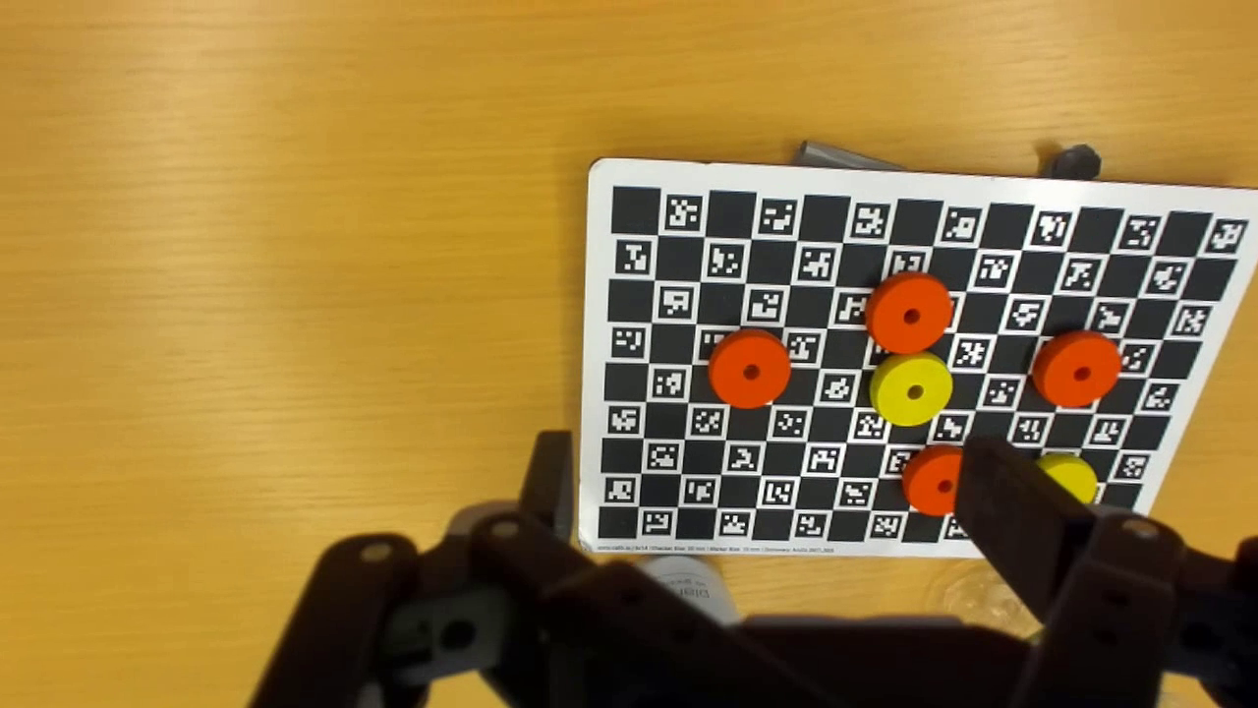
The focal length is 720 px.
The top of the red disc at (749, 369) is 2.4 cm above the tabletop.
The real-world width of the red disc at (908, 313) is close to 3.7 cm.
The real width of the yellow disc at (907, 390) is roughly 3.7 cm.
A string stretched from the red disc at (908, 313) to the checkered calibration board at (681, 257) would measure 10.6 cm.
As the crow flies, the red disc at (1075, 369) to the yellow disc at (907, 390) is 7.5 cm.
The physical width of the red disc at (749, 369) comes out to 3.7 cm.
